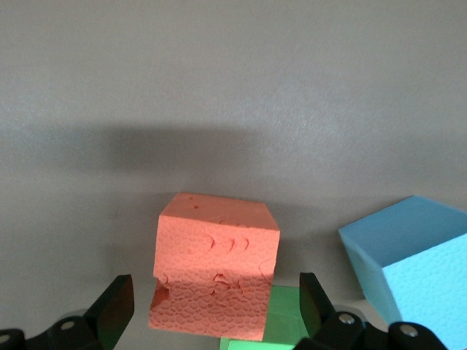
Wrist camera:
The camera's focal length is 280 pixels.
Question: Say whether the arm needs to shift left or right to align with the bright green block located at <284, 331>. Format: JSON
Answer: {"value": "right"}

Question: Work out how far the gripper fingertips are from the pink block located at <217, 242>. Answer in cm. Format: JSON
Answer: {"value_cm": 4.2}

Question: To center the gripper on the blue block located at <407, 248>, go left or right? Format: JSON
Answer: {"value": "right"}

